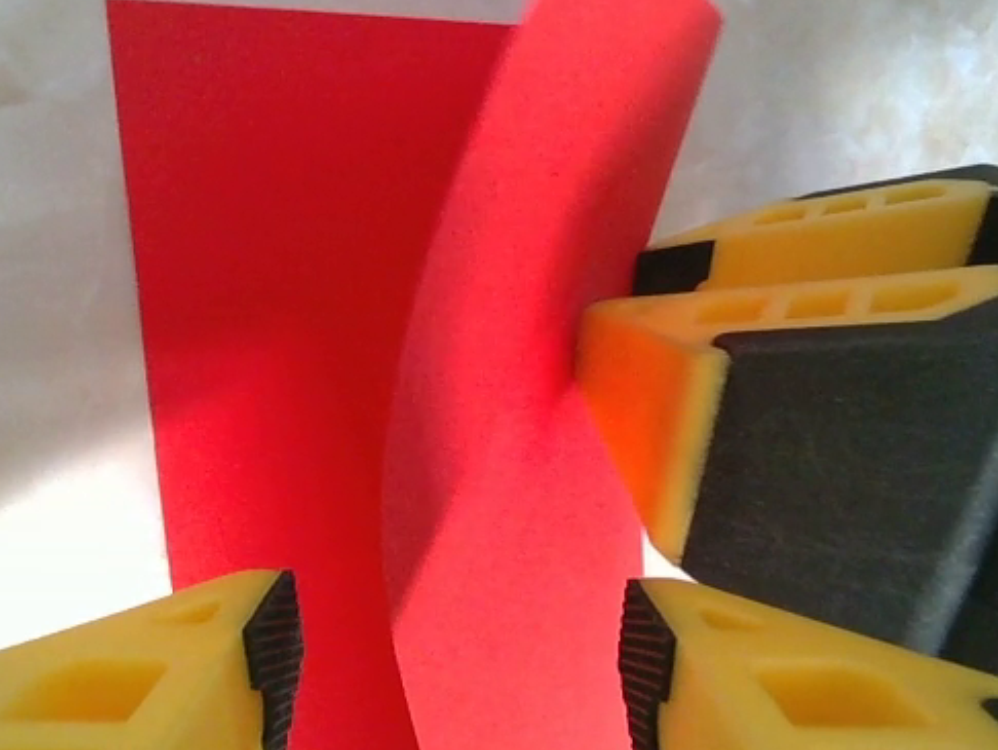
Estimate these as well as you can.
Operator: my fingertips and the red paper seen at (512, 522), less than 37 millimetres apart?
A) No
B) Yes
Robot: A
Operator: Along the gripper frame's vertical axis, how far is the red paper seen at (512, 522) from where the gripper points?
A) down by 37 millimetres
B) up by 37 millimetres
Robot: A
